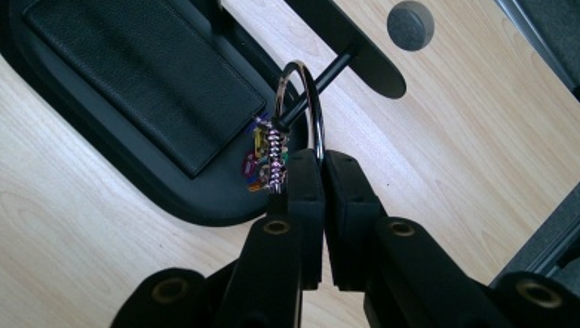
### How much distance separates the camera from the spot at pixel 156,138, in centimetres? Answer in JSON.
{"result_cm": 27.6}

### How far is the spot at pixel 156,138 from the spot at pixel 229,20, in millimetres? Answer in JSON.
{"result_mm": 118}

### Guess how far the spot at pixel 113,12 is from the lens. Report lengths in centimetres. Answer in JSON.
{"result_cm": 26.5}

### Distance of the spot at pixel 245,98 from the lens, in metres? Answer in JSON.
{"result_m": 0.296}

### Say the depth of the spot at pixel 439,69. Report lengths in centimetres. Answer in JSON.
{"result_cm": 31.9}

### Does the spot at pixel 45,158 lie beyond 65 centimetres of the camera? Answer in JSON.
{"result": false}

